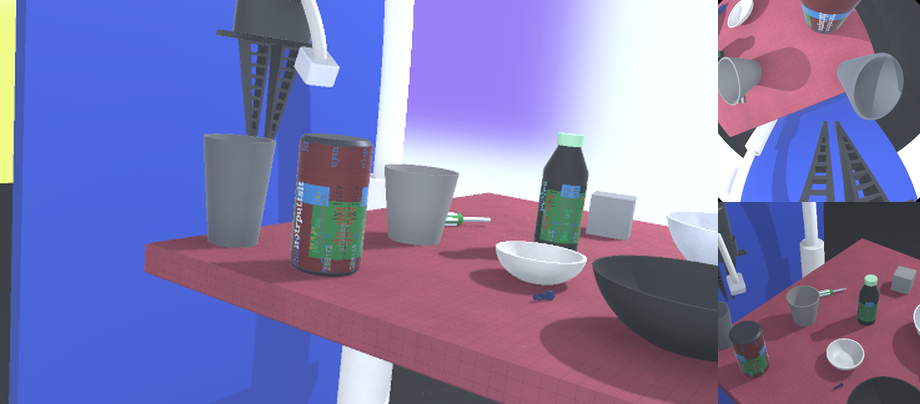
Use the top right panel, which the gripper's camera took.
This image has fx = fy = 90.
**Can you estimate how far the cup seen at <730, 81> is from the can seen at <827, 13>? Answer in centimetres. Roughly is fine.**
21 cm

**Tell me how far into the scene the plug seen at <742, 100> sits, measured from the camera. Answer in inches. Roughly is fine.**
7 in

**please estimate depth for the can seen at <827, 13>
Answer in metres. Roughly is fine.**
0.06 m

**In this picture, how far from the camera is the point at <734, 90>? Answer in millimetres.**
119 mm

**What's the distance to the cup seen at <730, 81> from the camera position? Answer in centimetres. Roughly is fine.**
11 cm

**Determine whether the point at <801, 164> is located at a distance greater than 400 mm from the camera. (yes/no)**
no

